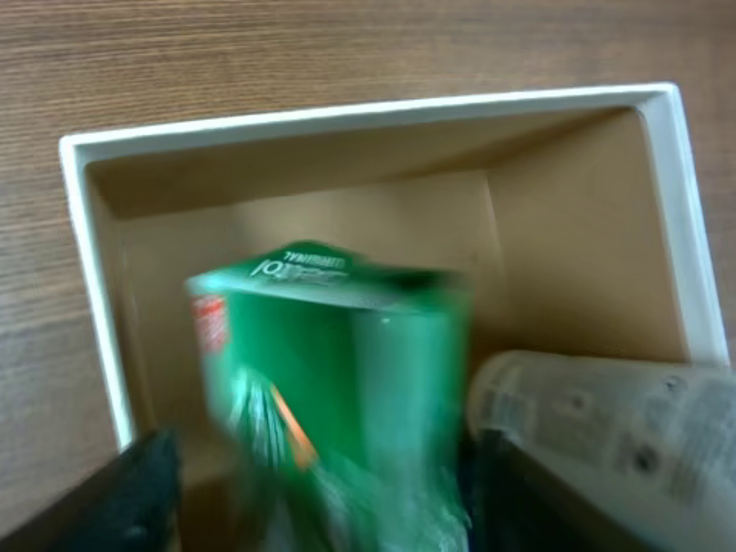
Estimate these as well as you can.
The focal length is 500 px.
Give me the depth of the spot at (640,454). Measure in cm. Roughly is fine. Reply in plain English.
That's 15 centimetres.

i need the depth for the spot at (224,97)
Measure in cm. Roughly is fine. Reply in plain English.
Roughly 22 centimetres from the viewpoint.

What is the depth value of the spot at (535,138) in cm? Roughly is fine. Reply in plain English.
I'd estimate 21 centimetres.

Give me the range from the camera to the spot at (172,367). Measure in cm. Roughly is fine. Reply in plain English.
Close to 20 centimetres.

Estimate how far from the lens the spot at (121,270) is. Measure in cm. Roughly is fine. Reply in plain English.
19 centimetres, roughly.

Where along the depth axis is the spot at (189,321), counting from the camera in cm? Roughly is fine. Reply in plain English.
That's 21 centimetres.

